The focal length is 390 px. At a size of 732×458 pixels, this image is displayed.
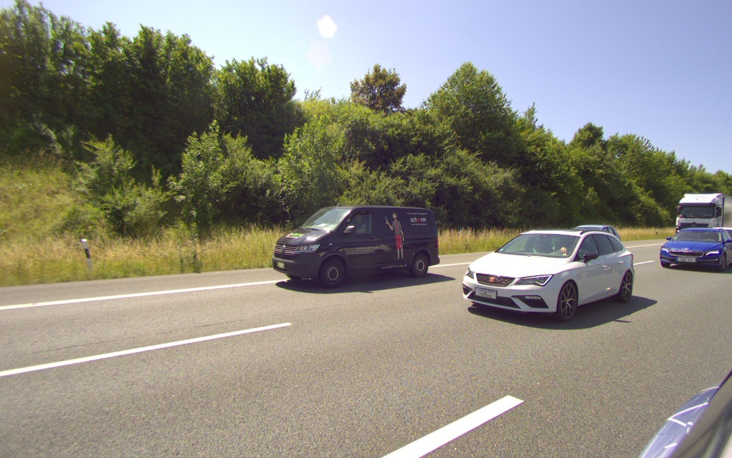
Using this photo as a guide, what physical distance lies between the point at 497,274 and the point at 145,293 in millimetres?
6986

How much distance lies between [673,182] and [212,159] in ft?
224

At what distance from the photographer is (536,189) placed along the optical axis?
1322 inches

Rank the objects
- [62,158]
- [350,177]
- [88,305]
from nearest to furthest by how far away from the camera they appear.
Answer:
[88,305], [62,158], [350,177]

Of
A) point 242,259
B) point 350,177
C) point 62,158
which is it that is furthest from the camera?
point 350,177

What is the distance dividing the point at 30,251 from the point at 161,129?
1157 cm

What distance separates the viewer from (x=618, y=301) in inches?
307

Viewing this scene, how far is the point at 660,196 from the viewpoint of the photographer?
60630 millimetres

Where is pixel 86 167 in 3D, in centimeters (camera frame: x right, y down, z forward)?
(-1168, -248, 1640)

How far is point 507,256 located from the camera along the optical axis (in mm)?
6938

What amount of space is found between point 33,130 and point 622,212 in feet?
189

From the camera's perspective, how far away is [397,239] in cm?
1030

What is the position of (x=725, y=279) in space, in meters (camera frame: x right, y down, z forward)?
(10.14, 1.37, 11.15)

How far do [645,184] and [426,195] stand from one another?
2044 inches

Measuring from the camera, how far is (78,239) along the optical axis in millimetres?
12875

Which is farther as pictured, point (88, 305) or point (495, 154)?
point (495, 154)

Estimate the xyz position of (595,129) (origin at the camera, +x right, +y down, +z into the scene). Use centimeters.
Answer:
(3217, -1340, 5508)

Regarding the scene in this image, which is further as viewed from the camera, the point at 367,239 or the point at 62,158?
the point at 62,158

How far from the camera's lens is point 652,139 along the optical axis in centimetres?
6258

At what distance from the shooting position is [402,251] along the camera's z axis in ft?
34.3

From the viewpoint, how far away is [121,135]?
812 inches

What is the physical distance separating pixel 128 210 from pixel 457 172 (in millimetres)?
19974

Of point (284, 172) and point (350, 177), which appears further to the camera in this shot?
point (350, 177)
